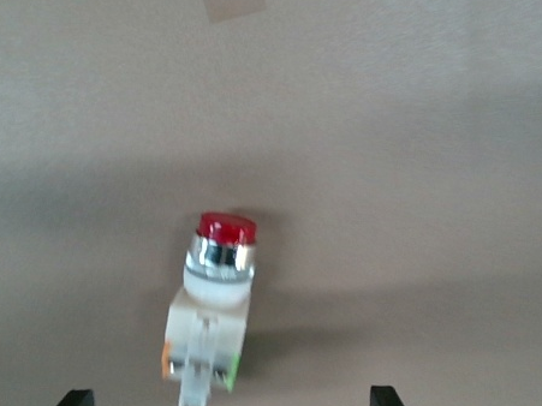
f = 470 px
Measure how far the spot at (524,350) and the spot at (536,133) are from each other. Give it in meters.
Answer: about 0.099 m
What's the camera depth reading for the spot at (536,133) in meters?
Answer: about 0.194 m
i need the depth for the spot at (174,162)
Give it in meters.
Answer: about 0.198 m
